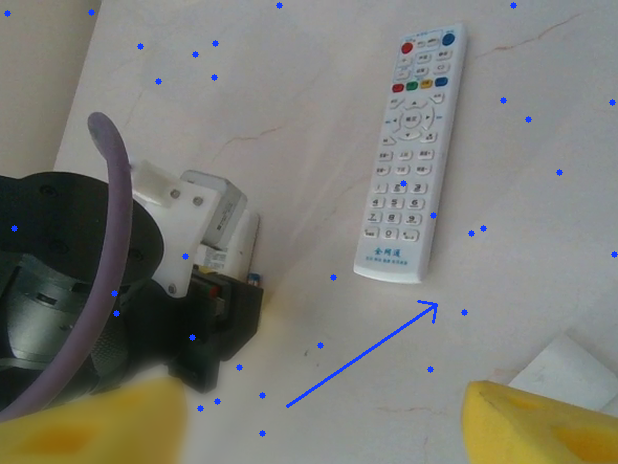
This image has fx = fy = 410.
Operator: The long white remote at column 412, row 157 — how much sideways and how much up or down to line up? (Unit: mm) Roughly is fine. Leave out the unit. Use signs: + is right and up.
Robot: 59, 5
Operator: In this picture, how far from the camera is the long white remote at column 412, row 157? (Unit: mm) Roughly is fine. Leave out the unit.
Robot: 272
